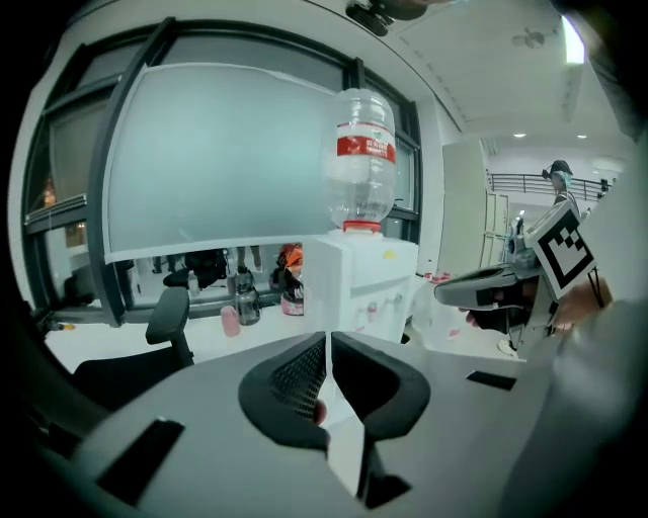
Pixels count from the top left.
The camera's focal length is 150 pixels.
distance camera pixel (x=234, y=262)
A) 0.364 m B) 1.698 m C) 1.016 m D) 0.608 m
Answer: C
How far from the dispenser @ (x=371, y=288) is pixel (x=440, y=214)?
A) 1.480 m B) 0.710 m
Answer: A
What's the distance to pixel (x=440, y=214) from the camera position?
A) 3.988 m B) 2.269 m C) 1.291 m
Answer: C
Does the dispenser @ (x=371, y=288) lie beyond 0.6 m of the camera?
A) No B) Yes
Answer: A
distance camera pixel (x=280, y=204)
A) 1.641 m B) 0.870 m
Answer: B
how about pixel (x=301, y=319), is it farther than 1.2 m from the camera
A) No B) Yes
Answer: A
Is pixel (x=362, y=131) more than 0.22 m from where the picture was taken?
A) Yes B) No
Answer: A
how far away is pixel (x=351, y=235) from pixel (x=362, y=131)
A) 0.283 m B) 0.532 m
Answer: A
